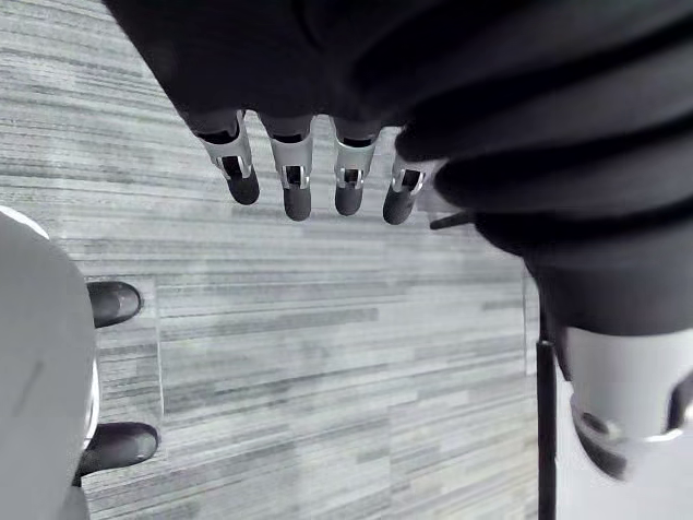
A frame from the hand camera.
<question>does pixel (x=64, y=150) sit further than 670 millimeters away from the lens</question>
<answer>No</answer>
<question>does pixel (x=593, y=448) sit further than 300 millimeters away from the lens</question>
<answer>No</answer>
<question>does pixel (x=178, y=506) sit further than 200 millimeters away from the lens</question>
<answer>Yes</answer>
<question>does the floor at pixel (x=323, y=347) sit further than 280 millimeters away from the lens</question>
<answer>Yes</answer>
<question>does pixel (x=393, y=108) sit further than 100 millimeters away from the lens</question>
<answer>No</answer>
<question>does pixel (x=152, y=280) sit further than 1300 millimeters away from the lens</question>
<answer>No</answer>
